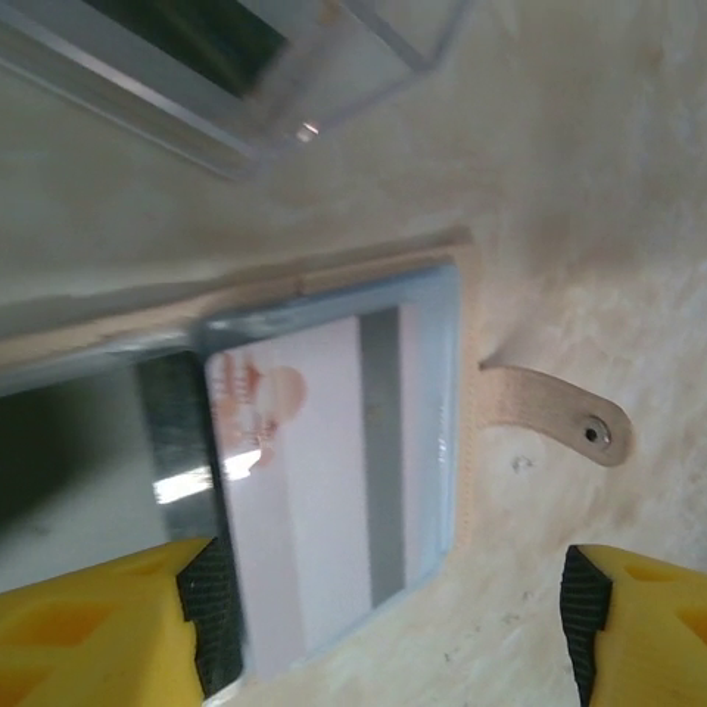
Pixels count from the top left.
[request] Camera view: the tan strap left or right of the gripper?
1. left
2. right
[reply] 2. right
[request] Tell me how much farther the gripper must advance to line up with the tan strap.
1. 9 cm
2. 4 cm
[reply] 1. 9 cm
